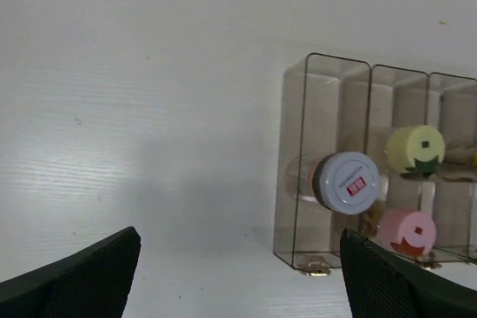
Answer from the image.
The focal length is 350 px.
* **end effector tip to the rack at column 314, row 235 distance:** 30.3 cm.
